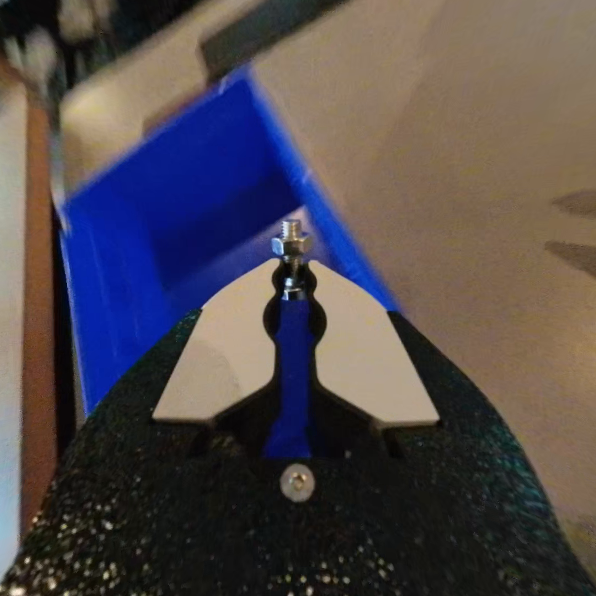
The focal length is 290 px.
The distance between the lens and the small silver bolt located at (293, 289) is 0.13 meters.
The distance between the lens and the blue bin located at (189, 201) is 0.31 meters.
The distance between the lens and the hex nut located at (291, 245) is 0.13 meters.
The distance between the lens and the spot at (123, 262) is 0.29 meters.
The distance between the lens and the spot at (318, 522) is 0.05 meters.
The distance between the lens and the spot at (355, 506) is 0.05 meters.
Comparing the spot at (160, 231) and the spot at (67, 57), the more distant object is the spot at (67, 57).
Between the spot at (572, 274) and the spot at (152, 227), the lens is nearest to the spot at (572, 274).
